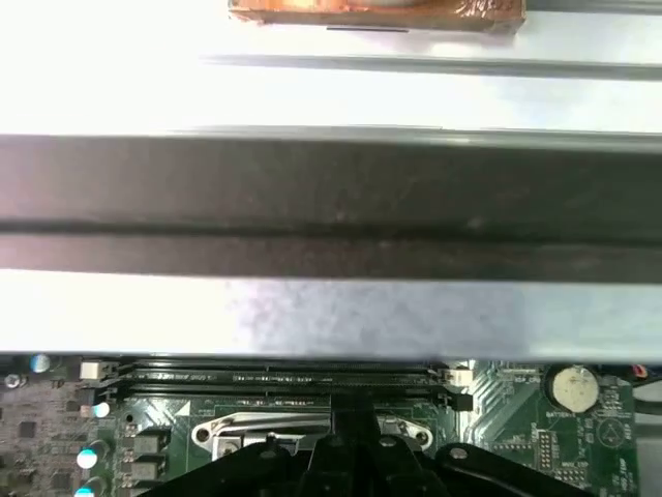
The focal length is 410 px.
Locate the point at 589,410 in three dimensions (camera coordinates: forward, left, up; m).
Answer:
(0.180, -0.116, -0.070)

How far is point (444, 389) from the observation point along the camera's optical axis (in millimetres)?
172

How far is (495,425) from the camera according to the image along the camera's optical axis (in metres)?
0.179

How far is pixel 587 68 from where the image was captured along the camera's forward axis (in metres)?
0.231

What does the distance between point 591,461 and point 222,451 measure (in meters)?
0.160

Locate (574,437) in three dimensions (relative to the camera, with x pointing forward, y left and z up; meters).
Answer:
(0.179, -0.108, -0.081)

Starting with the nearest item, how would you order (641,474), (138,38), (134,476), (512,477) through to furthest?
(512,477) < (134,476) < (641,474) < (138,38)

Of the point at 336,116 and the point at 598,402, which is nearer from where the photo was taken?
the point at 598,402

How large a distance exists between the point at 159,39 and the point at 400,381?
0.214 meters

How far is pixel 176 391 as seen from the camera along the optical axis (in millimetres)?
176

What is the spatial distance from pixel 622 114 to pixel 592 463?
18.4 cm

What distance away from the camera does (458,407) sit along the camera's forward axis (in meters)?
0.162

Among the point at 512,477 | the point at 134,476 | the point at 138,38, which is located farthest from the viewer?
the point at 138,38

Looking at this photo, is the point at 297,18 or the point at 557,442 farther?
the point at 297,18

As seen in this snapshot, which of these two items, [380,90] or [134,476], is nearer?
[134,476]

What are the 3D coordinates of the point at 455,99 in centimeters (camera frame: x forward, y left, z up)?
(22.5, -7.0, 8.4)

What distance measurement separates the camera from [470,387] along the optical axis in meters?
0.180

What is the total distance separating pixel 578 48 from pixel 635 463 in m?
0.216

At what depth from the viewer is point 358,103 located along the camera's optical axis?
223mm

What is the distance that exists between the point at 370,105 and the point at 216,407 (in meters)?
0.170

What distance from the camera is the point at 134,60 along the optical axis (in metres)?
0.219

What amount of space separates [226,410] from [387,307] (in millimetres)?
163

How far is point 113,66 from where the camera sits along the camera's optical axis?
220mm
